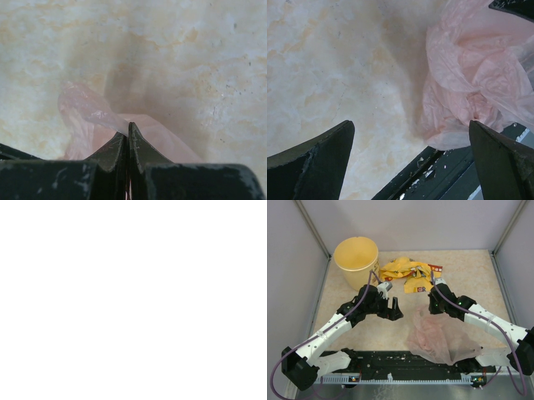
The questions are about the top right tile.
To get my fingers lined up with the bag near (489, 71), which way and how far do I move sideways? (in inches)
Right by 4.4 in.
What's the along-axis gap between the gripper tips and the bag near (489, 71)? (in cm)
13.3 cm.
